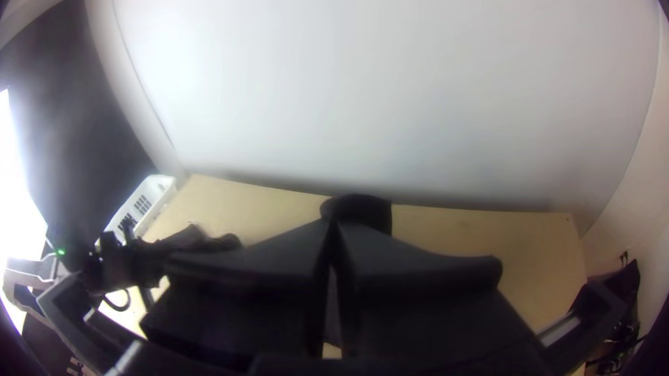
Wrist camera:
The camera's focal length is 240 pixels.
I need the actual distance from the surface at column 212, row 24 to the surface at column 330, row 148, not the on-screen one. Between the surface at column 212, row 24 and the surface at column 330, row 148, the distance is 48.1 centimeters.
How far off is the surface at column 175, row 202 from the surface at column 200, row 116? Measured point to point, the surface at column 200, row 116 and the surface at column 175, row 202 are 32.6 centimeters apart.
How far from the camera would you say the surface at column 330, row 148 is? Along the camera's viewing axis, the surface at column 330, row 148 is 64.0 centimeters out.
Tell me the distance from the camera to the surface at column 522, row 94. The scene depth at the surface at column 522, row 94 is 34.7 centimeters.
